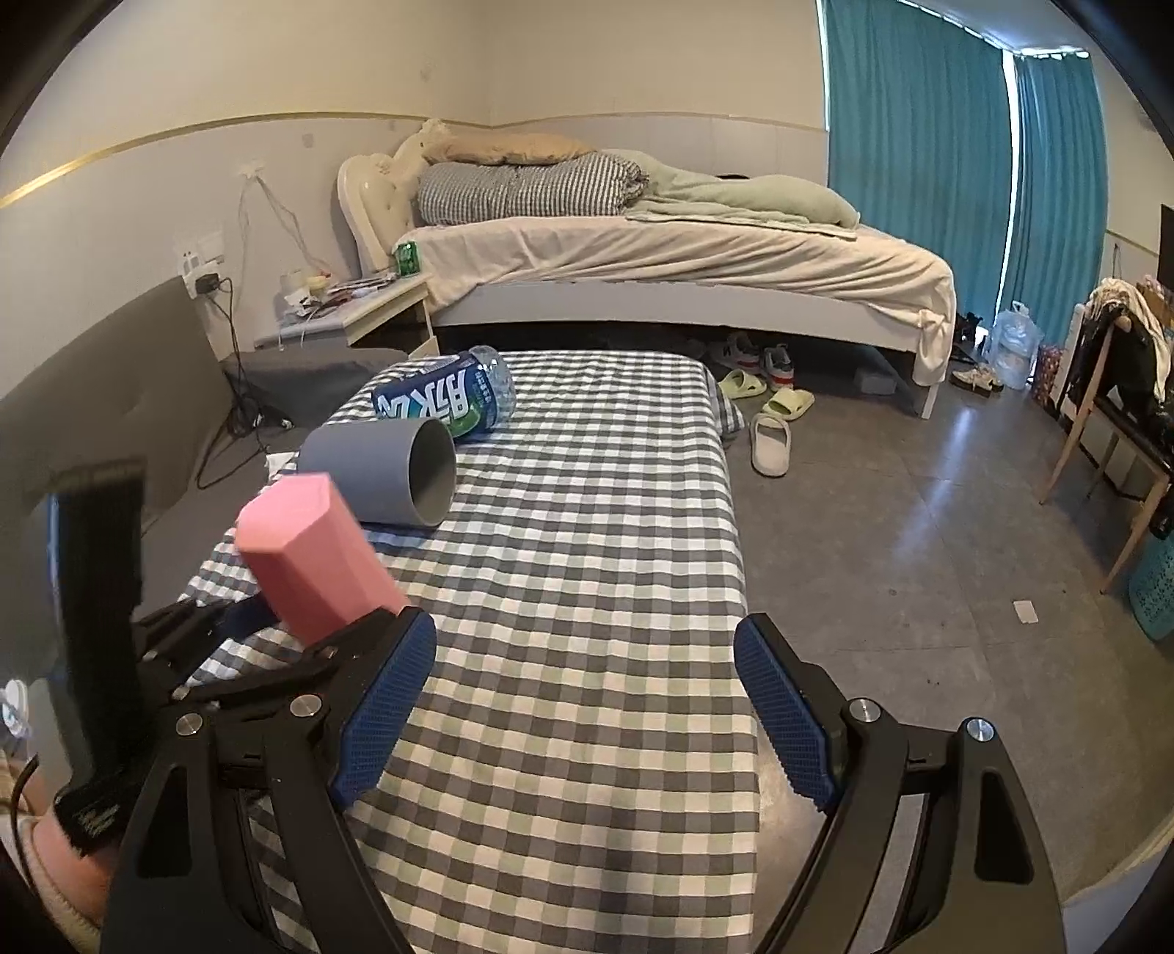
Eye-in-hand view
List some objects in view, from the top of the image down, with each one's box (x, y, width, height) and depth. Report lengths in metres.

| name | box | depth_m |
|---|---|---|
| white bed | [338, 125, 617, 293] | 1.100 |
| checkered pillow | [418, 152, 229, 73] | 1.302 |
| green can | [395, 241, 25, 35] | 1.238 |
| white nightstand | [254, 274, 185, 83] | 1.272 |
| blue plastic bottle | [372, 346, 144, 93] | 0.345 |
| slipper | [719, 369, 47, 30] | 1.489 |
| slipper | [762, 388, 53, 33] | 1.346 |
| slipper | [750, 413, 41, 65] | 1.210 |
| gray cylindrical cup | [298, 418, 158, 110] | 0.251 |

